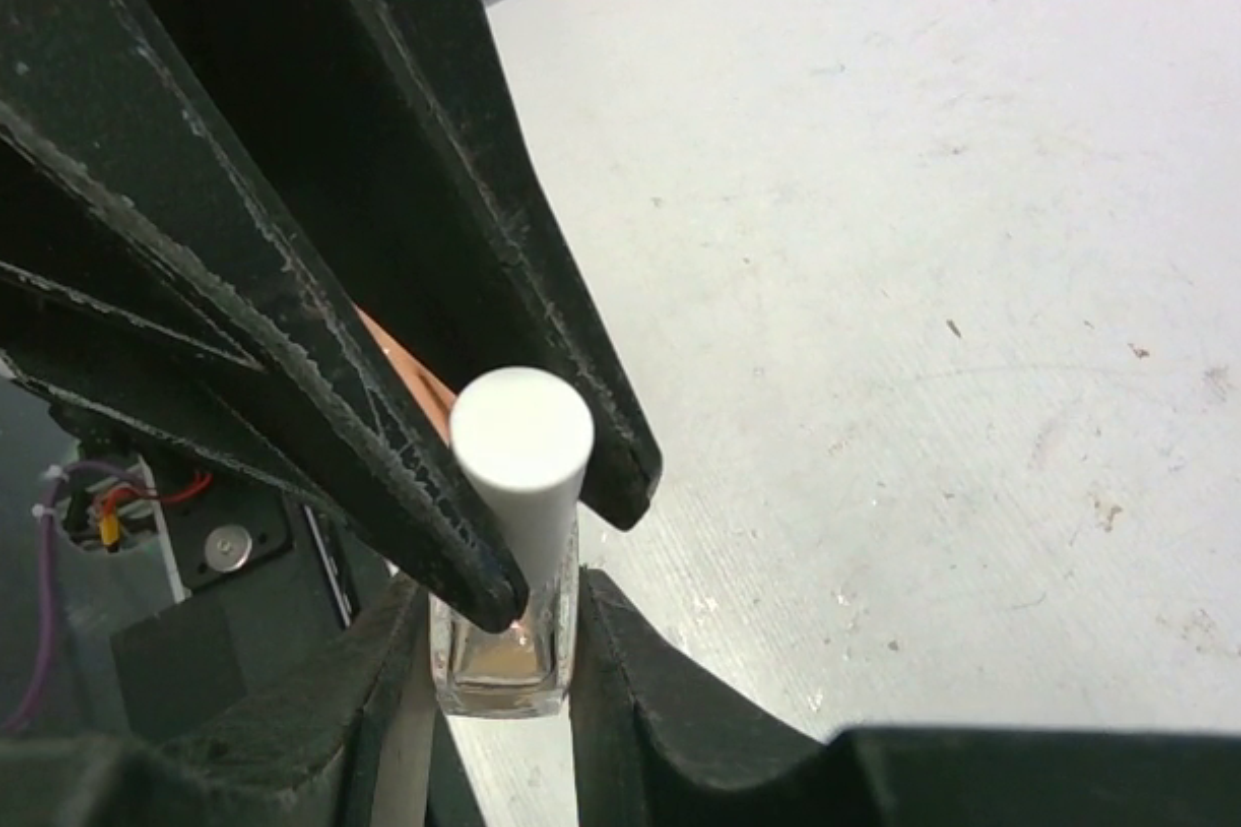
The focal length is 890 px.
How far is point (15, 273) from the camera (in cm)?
9.8
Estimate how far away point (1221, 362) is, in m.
0.458
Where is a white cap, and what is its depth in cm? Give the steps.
Pixel: (523, 417)
Edge pixels: (483, 497), (593, 432)
Size in the image = √((593 − 483)² + (497 − 432)²) = 128 px
Actual size ≈ 1.3 cm
Distance = focal length × actual size / size in the image = 890 × 1.3 / 128 = 9.0 cm
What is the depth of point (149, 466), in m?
0.545
